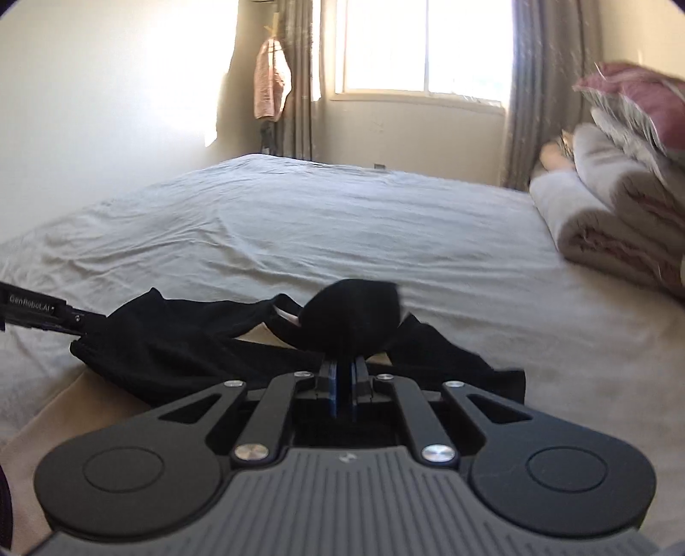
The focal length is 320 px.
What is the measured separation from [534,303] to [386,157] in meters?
2.19

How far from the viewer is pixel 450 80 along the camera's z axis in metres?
2.00

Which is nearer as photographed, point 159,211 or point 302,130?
point 159,211

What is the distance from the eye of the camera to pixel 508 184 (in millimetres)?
1938

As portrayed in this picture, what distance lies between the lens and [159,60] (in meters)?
1.34

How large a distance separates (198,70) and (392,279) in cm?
219.6

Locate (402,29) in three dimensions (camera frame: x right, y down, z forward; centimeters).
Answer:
(45.6, -202.2, 190.4)

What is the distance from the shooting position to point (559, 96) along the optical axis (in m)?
1.57

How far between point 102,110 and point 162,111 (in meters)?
0.45

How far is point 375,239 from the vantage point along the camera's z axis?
0.57 meters

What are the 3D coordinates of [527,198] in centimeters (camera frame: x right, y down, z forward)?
(69.9, -32.5, 104.8)

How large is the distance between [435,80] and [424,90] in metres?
0.13

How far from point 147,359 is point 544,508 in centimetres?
29.4

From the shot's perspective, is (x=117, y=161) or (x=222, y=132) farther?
(x=222, y=132)

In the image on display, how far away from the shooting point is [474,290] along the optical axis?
412mm

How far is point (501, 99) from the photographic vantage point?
1.91 meters

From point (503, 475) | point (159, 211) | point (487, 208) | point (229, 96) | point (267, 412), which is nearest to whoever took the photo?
point (503, 475)

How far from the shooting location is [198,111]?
181.7 centimetres

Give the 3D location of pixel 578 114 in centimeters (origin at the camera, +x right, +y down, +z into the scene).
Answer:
(166.6, -120.5, 157.1)

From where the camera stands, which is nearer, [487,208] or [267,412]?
[267,412]

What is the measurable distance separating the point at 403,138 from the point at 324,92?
0.76 metres

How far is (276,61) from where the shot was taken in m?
1.96

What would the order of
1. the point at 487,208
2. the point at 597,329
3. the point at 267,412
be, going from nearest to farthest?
the point at 267,412 → the point at 597,329 → the point at 487,208
